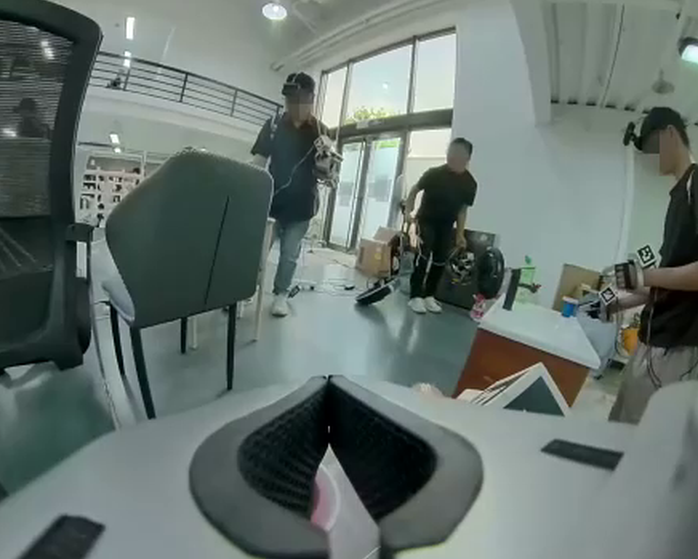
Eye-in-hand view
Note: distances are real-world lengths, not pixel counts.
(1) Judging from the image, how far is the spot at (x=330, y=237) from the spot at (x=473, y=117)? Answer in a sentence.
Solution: The straight-line distance between the spot at (x=330, y=237) and the spot at (x=473, y=117) is 321 cm.
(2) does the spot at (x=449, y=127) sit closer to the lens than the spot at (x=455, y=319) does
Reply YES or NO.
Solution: NO
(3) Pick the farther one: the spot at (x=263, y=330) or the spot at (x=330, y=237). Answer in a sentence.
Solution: Of the spot at (x=263, y=330) and the spot at (x=330, y=237), the more remote from the camera is the spot at (x=330, y=237).
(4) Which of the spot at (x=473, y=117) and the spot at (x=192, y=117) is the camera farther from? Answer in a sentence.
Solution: As for the spot at (x=473, y=117) and the spot at (x=192, y=117), the farther away is the spot at (x=192, y=117).
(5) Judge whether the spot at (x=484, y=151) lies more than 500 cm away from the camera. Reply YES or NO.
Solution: NO
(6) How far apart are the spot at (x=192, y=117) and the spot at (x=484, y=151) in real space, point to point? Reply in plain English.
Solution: Straight-line distance, the spot at (x=192, y=117) to the spot at (x=484, y=151): 489 cm.
